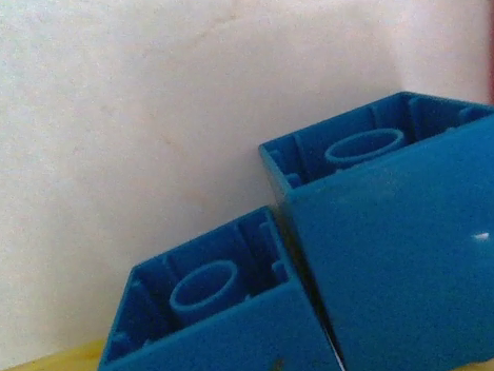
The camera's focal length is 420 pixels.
If I nudge the blue lego located at [218, 360] away from the small blue plastic cube brick located at [398, 191], which way does it travel in the photo, left or right?
=> left
If I put my fingers on the right side of the blue lego located at [218, 360], from the camera's view, are they between the blue lego located at [218, 360] and the small blue plastic cube brick located at [398, 191]?
=> yes
Suppose the wrist-camera picture is spun 180 degrees. Of the small blue plastic cube brick located at [398, 191] or the blue lego located at [218, 360], which ends up closer to the image's top?
=> the blue lego
